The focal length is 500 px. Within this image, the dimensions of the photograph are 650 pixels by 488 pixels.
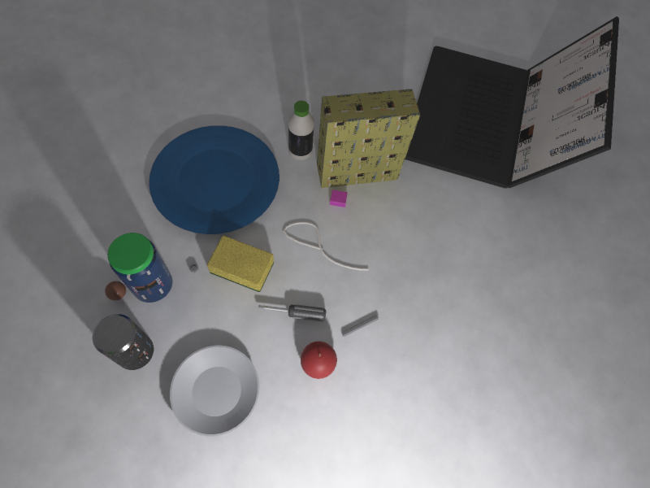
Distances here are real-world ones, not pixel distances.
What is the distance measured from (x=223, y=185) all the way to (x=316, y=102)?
0.305m

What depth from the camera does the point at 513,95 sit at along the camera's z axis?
118.6 centimetres

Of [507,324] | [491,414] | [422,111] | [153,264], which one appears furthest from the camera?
[422,111]

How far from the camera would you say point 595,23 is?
4.369ft

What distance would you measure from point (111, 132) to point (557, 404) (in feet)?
3.445

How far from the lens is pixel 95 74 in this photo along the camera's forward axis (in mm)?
1153

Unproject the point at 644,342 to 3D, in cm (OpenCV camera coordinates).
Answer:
(61.2, 18.8, 95.1)

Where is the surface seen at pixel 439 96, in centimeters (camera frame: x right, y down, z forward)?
(27.1, -34.8, 117.1)

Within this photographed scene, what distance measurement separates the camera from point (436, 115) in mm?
1145

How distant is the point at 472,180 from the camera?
1.089m

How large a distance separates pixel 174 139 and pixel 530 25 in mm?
968

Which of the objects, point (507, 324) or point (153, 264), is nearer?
point (153, 264)

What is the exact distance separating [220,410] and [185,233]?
1.156ft

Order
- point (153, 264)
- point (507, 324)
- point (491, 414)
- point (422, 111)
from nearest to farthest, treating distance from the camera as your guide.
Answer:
1. point (153, 264)
2. point (491, 414)
3. point (507, 324)
4. point (422, 111)

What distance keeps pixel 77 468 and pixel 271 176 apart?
0.629 meters

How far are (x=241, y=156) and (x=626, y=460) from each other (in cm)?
92.4

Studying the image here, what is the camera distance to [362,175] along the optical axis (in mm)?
1037

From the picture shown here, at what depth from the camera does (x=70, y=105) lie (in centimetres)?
111.1

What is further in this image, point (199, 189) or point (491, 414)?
point (199, 189)

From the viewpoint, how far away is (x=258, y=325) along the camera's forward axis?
36.21 inches

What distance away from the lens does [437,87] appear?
1.183 m

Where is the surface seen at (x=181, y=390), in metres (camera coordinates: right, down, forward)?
(-0.245, 0.251, 0.849)
